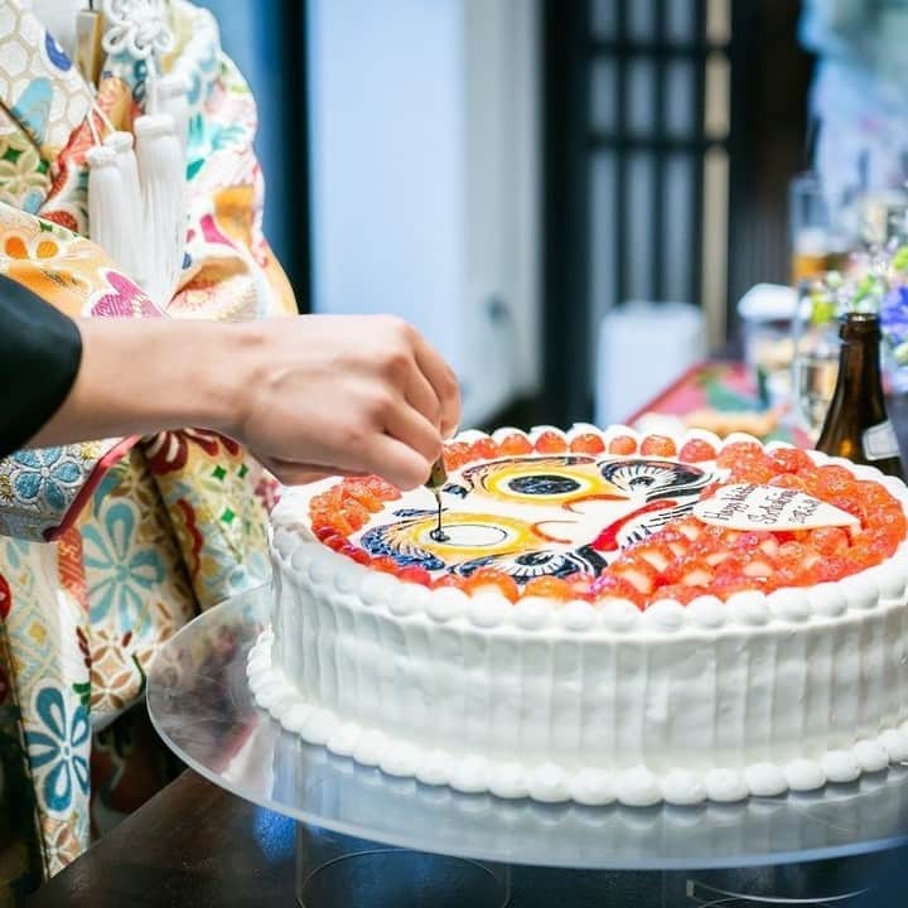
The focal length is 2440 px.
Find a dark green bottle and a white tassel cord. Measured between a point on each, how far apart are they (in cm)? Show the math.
Dark green bottle: pixel (860, 401), depth: about 178.4 cm
White tassel cord: pixel (160, 204), depth: about 165.5 cm
Difference in the image plane: about 51.3 cm
Depth difference = 178.4 - 165.5 = 12.9 cm
Straight-line distance = sqrt(difference in the image plane^2 + depth difference^2) = sqrt(51.3^2 + 12.9^2) = 52.9 cm
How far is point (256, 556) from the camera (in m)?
1.73
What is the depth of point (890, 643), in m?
1.34
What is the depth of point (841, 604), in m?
1.32
